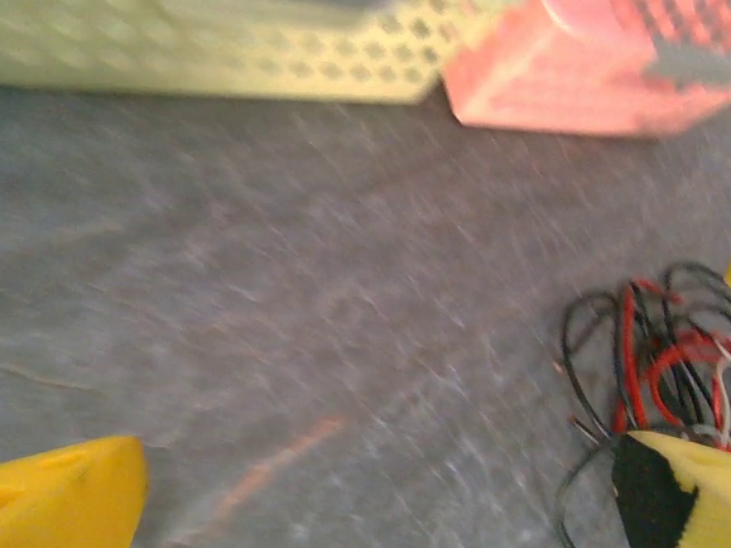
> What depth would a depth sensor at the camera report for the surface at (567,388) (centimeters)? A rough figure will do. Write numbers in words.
twenty-five centimetres
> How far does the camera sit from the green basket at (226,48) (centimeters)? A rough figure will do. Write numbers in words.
nineteen centimetres
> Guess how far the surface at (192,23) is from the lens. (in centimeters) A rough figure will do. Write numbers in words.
eighteen centimetres
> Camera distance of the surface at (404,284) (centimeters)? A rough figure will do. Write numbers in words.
twenty-three centimetres
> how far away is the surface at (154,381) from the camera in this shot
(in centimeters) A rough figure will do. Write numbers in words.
seventeen centimetres
